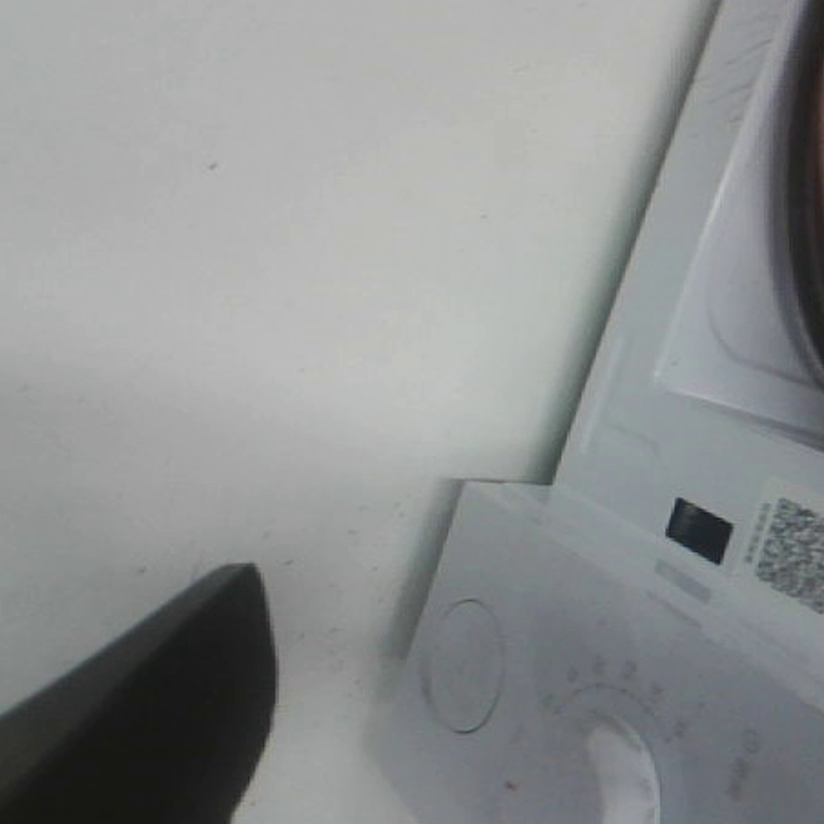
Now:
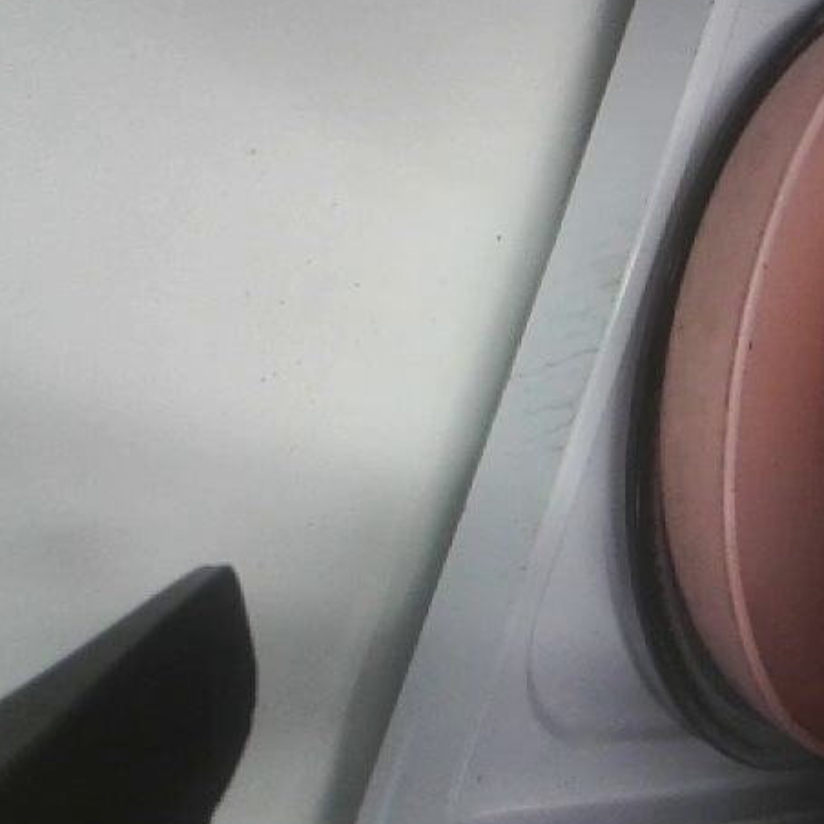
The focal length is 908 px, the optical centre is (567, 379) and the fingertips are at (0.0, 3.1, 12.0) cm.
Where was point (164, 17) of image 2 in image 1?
out of view
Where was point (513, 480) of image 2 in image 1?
[698, 152]
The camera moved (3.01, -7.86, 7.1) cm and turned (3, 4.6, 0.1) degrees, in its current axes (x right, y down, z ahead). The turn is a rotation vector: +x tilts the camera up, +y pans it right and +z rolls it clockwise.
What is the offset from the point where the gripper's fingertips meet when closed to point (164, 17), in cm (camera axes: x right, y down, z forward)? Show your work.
Same point in image 1: out of view, so can't triangulate
Depth by eye ≈ 17.6 cm
Right of the camera ≈ -7.7 cm
Down from the camera ≈ -6.9 cm
Offset = (right, down, depth) - fingertips = (-7.7, -6.9, 17.6) - (0.0, 3.1, 12.0) = (-7.7, -10.0, 5.6) cm
Is that point where the fingertips would close? no
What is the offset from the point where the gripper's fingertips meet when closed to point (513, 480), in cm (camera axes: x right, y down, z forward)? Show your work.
Same point in image 1: (698, 152)
Lens distortion: small
Corrected for the turn = (698, 152) rotated by (-3, -4.6, -0.1) degrees = (623, 203)
Shift in y = 203 - 480 = -277 px
Pixels from centre = 203 - 379 = -176 px
Depth = (focal length × move down - pixels from centre × move ahead) / shift = (908 × (-7.86) - (-176) × 7.1) / (-277) = (-7136.88 - (-1249.6)) / (-277) = -5887.28 / (-277) = 21.3 cm
Right of the camera = (x - centre x) × depth / focal length = (513 - 567) × 21.3 / 908 = -1.3 cm
Down from the camera = (y - centre y) × depth / focal length = (480 - 379) × 21.3 / 908 = 2.4 cm
Offset = (right, down, depth) - fingertips = (-1.3, 2.4, 21.3) - (0.0, 3.1, 12.0) = (-1.3, -0.7, 9.3) cm
Is that point where the fingertips would close? no
